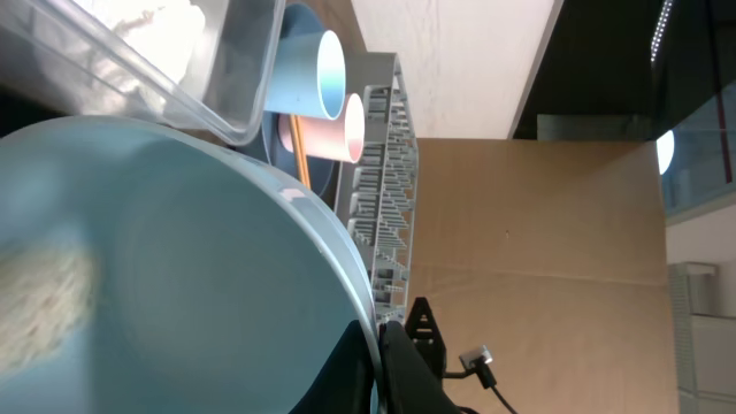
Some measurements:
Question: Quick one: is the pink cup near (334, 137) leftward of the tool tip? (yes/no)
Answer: yes

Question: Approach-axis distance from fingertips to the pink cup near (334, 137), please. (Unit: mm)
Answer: approximately 316mm

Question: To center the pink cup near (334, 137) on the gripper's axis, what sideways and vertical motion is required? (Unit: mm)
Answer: 39mm left, 35mm down

